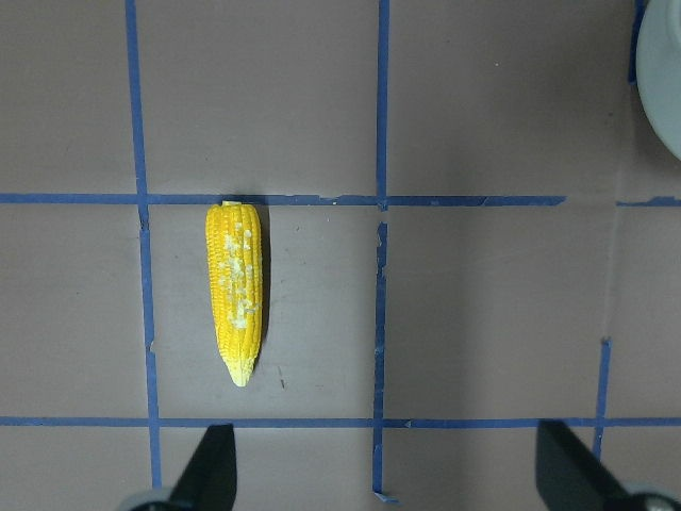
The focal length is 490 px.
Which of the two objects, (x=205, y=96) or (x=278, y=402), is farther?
(x=278, y=402)

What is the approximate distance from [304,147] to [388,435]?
1.041 feet

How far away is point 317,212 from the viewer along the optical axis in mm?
495

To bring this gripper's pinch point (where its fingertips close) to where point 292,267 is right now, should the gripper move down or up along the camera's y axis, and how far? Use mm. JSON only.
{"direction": "up", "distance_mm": 47}

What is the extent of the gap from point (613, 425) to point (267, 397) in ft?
1.232

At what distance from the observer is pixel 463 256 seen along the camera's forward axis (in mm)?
503

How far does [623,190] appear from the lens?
1.619 ft

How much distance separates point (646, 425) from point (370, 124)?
439 mm

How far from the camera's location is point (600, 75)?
0.475m

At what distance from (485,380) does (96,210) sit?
0.437 metres

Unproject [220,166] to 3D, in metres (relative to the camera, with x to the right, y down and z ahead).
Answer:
(-0.121, -0.090, 0.486)

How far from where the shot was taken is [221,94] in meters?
0.475

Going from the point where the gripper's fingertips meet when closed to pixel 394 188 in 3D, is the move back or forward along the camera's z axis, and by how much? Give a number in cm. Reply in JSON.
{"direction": "forward", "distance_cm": 33.1}

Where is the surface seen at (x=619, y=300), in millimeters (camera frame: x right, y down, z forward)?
(287, 45, 512)

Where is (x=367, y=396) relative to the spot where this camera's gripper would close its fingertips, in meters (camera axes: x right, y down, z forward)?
(0.013, 0.091, 0.366)

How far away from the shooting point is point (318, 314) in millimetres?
512

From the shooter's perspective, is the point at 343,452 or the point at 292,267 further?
the point at 343,452

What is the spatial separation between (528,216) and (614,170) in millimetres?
95

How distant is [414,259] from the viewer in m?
0.503

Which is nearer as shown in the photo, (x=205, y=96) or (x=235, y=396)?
(x=205, y=96)

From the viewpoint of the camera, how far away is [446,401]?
1.733 ft

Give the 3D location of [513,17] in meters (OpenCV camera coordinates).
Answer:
(0.161, -0.227, 0.466)

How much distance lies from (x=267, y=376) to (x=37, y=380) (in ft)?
0.797

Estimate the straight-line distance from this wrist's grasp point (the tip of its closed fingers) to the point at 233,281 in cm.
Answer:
32.0

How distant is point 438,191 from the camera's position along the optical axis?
0.492 meters
